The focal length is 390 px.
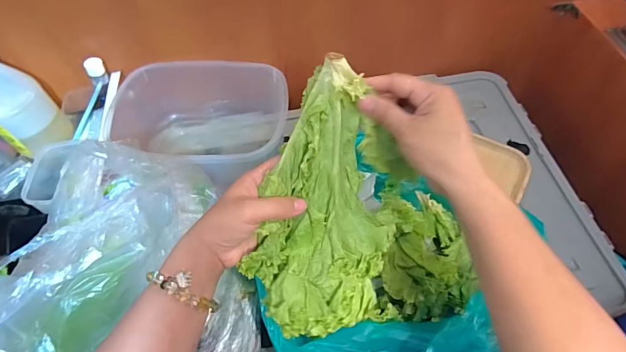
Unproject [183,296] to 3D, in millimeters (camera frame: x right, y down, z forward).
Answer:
(-112, 104, 332)

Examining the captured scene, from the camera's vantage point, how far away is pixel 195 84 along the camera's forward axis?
0.89m

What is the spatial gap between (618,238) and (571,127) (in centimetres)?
26.4

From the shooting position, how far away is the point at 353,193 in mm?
379

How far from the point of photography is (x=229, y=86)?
0.91m

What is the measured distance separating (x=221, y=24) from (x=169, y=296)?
59.6 centimetres

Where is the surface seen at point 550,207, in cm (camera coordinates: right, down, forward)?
(45.4, 6.0, 76.1)

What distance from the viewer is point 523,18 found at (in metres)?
0.91

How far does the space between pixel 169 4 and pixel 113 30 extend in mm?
128

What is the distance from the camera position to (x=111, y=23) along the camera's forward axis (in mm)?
730

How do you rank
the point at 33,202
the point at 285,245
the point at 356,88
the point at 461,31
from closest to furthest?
the point at 356,88, the point at 285,245, the point at 33,202, the point at 461,31

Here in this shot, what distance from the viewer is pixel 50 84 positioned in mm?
816

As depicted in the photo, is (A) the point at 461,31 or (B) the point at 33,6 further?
(A) the point at 461,31

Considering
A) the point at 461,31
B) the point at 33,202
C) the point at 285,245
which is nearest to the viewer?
the point at 285,245

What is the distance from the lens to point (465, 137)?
1.028 feet

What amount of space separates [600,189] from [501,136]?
0.25m

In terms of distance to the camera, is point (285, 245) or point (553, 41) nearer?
point (285, 245)

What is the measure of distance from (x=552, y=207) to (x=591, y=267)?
122 millimetres

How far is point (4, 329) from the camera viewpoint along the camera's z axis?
13.51 inches

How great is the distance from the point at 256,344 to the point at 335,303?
10.86 inches

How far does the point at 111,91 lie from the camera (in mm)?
792

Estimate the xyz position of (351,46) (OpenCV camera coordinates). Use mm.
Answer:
(86, -289, 872)
